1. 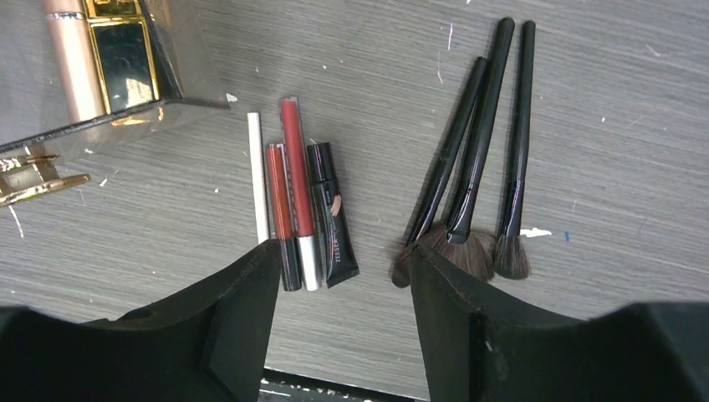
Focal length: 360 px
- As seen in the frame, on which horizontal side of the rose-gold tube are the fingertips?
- Right
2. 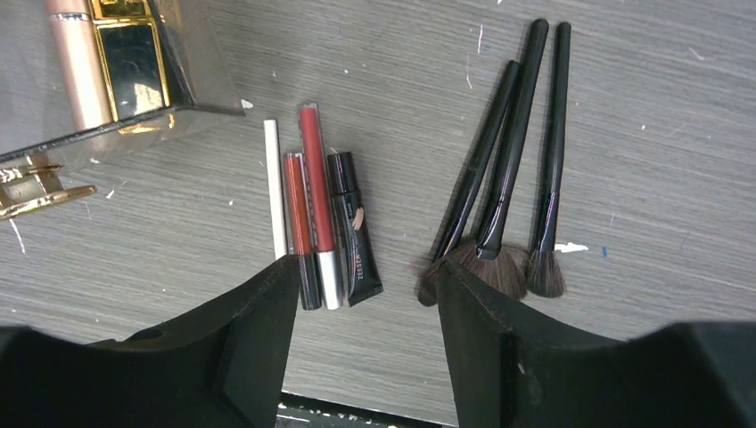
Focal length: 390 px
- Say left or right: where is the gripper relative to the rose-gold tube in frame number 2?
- Right
